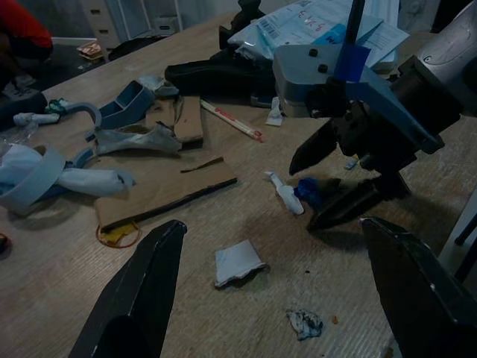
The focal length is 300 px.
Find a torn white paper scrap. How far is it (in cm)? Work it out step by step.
Pixel: (238, 261)
Edges: (215, 271), (256, 253)
Span in pixels = sqrt((256 - 215)^2 + (271 - 253)^2) = 45 px
Actual span ≈ 3.7 cm
Depth = focal length * actual span / span in pixels = 300 * 3.7 / 45 = 24.7 cm
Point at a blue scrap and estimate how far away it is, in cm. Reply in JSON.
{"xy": [308, 191], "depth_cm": 28.9}
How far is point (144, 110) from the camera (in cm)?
44.0
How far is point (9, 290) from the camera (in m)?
0.264
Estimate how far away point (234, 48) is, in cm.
49.7
